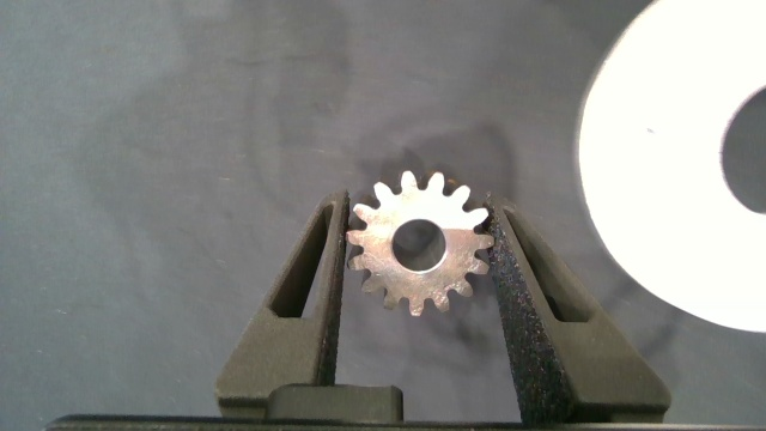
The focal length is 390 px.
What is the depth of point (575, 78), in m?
0.149
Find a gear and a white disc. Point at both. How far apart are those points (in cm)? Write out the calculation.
Gear: at (419, 205), depth ~ 11.4 cm
White disc: at (682, 73), depth ~ 13.9 cm
Difference across the image ~ 10.9 cm
Depth difference = 13.9 - 11.4 = 2.5 cm
Total distance = sqrt(difference across the image**2 + depth difference**2) = sqrt(10.9**2 + 2.5**2) = 11.2 cm
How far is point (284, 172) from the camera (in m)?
0.159
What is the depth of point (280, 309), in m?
0.080
